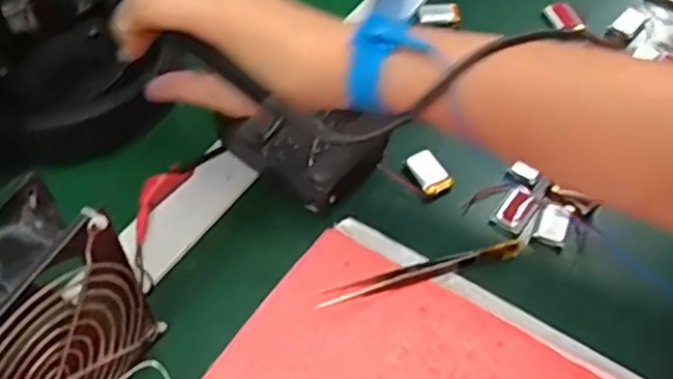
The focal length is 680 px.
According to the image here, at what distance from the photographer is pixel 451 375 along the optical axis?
35.0 centimetres

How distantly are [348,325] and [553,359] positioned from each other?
10.8 cm

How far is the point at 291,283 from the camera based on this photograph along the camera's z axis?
37.9 centimetres

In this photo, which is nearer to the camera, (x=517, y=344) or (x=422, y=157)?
(x=517, y=344)

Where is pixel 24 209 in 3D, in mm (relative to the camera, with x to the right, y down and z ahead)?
(-131, 8, 287)

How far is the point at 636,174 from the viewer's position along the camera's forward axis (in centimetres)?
31.7

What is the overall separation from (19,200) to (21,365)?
0.07 metres

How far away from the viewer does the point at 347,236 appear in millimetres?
401

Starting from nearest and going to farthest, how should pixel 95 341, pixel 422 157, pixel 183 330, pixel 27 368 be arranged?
1. pixel 27 368
2. pixel 95 341
3. pixel 183 330
4. pixel 422 157

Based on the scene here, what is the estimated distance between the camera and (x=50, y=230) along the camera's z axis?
285mm

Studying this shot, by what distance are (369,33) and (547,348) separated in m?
0.19

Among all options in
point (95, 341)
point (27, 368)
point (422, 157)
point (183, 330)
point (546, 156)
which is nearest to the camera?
point (27, 368)

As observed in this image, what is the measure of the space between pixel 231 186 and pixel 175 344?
105 mm

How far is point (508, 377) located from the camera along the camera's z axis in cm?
34.8

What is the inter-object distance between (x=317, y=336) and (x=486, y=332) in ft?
0.29

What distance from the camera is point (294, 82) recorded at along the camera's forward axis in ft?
1.16

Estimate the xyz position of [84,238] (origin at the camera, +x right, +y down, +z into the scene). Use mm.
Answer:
(-101, 20, 274)

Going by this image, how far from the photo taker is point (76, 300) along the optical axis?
11.09 inches

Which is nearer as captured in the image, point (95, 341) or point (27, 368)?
point (27, 368)

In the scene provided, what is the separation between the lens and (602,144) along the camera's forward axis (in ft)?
1.05

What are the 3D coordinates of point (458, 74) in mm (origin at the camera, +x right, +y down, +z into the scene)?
(59, -56, 333)

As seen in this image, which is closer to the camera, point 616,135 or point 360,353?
point 616,135

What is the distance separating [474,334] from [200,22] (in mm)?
215
